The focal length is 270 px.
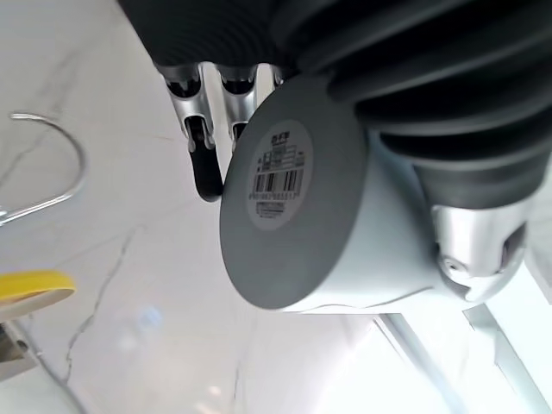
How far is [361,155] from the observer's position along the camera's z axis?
6.5cm

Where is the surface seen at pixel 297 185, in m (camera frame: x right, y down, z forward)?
(0.005, -0.011, 0.082)

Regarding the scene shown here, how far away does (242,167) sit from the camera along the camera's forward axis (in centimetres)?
10.8

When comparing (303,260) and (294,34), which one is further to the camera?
(303,260)

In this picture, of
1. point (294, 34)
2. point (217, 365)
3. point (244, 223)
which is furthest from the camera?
point (217, 365)

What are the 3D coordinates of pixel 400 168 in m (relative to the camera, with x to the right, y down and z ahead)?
(0.029, -0.014, 0.067)

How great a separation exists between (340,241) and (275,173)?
0.04 m

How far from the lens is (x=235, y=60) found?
0.235 feet

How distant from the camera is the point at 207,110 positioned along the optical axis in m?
0.12

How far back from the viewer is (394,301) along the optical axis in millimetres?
94

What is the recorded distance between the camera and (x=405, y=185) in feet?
0.23

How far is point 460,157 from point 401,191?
1.7cm

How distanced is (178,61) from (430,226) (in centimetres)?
8.4

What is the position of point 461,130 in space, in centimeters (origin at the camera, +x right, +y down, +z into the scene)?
(3.2, -1.6, 4.8)

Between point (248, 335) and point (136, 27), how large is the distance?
0.83 m

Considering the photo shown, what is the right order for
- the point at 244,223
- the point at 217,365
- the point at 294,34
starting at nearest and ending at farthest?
the point at 294,34 < the point at 244,223 < the point at 217,365

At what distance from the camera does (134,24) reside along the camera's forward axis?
66mm

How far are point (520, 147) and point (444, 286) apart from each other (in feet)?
0.18

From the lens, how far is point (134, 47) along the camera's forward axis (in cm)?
80.6

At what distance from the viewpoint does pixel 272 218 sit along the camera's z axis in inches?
3.47

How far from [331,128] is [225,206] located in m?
0.06

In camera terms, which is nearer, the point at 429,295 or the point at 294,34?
the point at 294,34

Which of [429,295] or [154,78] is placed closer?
[429,295]
